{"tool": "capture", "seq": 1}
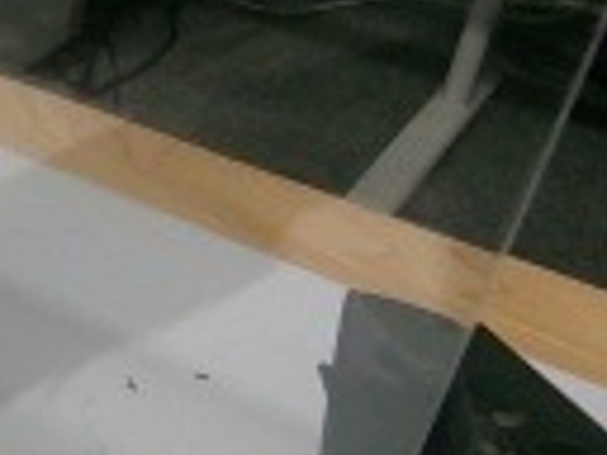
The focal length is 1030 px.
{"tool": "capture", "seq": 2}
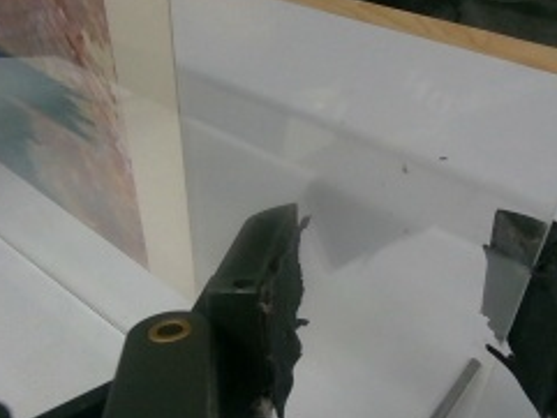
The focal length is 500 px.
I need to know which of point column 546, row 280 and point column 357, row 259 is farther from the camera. point column 357, row 259
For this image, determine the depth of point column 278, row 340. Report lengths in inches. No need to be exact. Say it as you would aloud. three inches
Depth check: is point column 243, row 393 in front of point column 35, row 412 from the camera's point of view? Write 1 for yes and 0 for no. 1
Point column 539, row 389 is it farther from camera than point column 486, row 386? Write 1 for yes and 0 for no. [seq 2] 0
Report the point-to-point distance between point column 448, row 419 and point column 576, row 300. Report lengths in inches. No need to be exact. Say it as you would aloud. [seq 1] eleven inches
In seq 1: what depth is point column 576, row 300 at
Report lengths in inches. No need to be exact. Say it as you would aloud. fourteen inches
